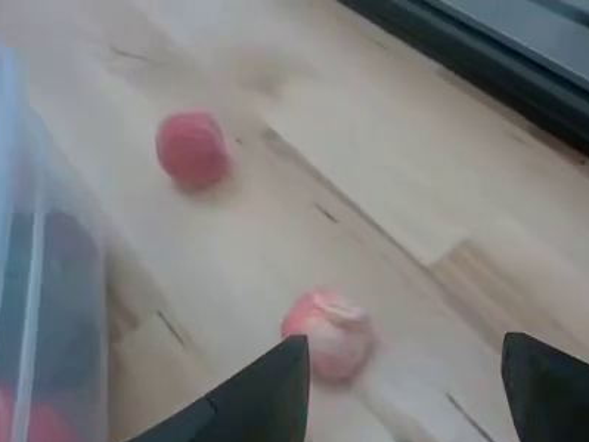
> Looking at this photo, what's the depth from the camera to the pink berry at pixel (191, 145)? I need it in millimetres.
213
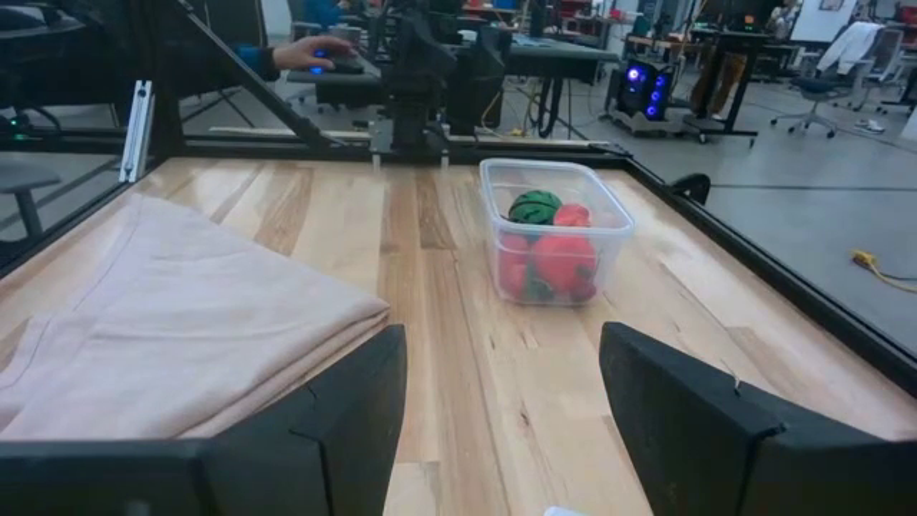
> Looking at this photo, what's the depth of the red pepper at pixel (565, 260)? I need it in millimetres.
388
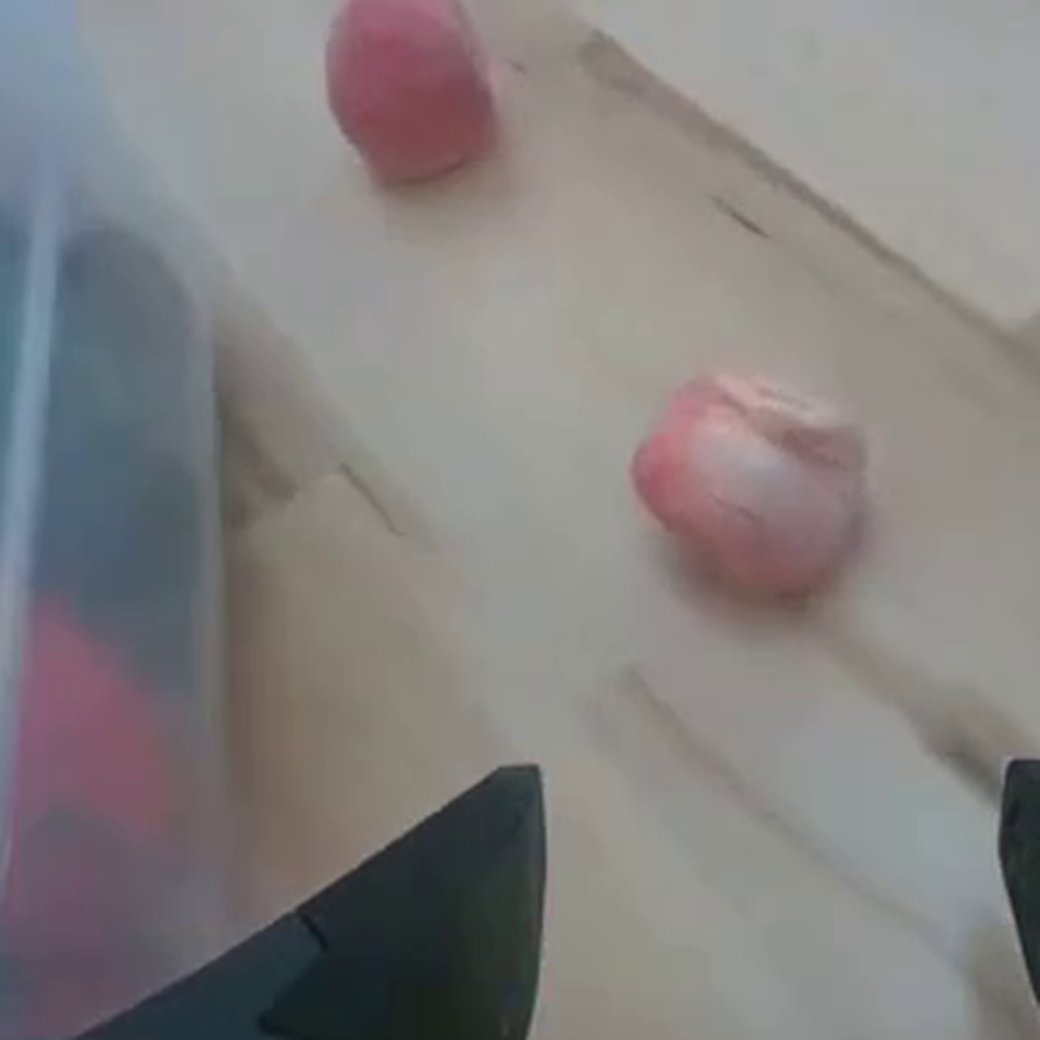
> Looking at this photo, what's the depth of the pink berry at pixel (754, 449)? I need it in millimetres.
146
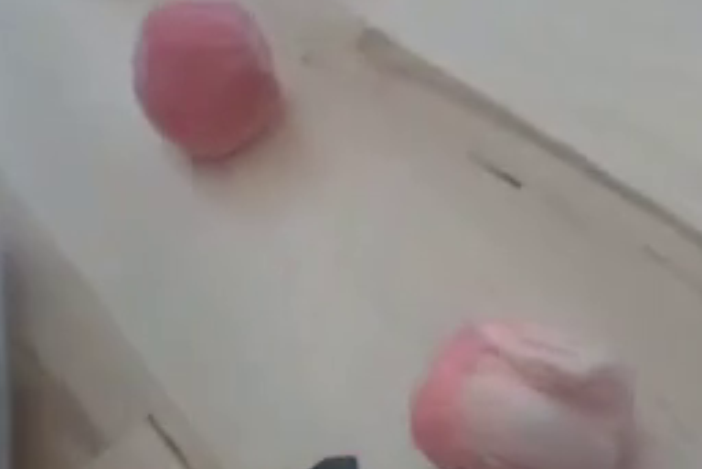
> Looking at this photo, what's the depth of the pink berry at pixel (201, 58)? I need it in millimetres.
186
